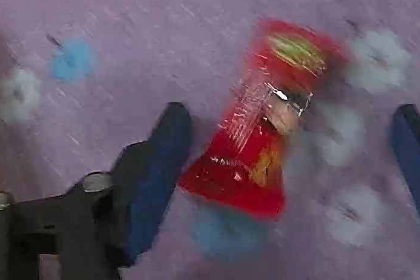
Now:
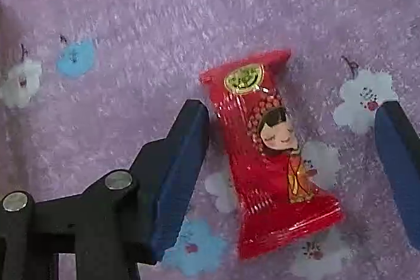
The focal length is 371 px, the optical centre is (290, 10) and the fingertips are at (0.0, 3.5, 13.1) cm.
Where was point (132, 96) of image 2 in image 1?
[140, 93]
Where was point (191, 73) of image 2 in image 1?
[199, 59]
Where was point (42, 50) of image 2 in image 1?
[33, 58]
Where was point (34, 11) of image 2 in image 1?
[18, 18]
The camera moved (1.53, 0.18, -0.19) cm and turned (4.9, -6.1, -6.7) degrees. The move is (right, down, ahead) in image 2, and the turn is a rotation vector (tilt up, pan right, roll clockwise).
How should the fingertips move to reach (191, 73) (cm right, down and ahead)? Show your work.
Same point in image 1: (199, 59)
Lens distortion: small
With the camera's turn undone = (199, 59) rotated by (-4.9, 6.1, 6.7) degrees = (232, 82)
Parallax in x = 232 - 191 = 41 px
Pixels from centre = 232 - 290 = -58 px
Depth = (focal length * move right - pixels from centre * move ahead) / parallax = (371 * 1.53 - (-58) * (-0.19)) / 41 = (567.63 - 11.02) / 41 = 556.61 / 41 = 13.6 cm
Right of the camera ≈ -3.8 cm
Down from the camera ≈ 2.4 cm
From the fingertips = (right, down, depth) - fingertips = (-3.8, 2.4, 13.6) - (0.0, 3.5, 13.1) = (-3.8, -1.1, 0.5) cm
Would the fingertips close on that exact spot? maybe
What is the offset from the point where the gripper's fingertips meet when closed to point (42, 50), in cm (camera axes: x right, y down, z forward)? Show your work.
Same point in image 1: (33, 58)
Lens distortion: large, but it has little effect on this depth
With the camera's turn undone = (33, 58) rotated by (-4.9, 6.1, 6.7) degrees = (80, 60)
Parallax in x = 80 - 42 = 38 px
Pixels from centre = 80 - 290 = -210 px
Depth = (focal length * move right - pixels from centre * move ahead) / parallax = (371 * 1.53 - (-210) * (-0.19)) / 38 = (567.63 - 39.9) / 38 = 527.73 / 38 = 13.9 cm
Right of the camera ≈ -11.2 cm
Down from the camera ≈ 1.8 cm
From the fingertips = (right, down, depth) - fingertips = (-11.2, 1.8, 13.9) - (0.0, 3.5, 13.1) = (-11.2, -1.7, 0.8) cm
Would the fingertips close on that exact spot? no
